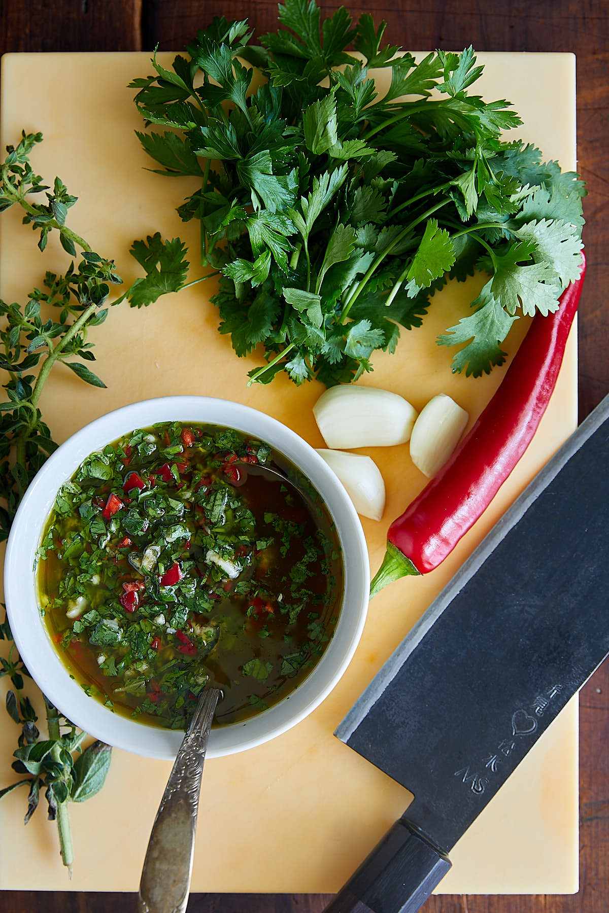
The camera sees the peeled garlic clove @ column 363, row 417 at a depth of 29.4 centimetres.
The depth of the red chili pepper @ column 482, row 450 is 29.1 centimetres.
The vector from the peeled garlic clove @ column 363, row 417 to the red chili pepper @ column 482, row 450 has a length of 3.8 centimetres.
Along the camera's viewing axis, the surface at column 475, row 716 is 29.2 centimetres out.
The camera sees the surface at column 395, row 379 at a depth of 30.3 centimetres.
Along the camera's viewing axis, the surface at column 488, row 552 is 29.6 centimetres out.
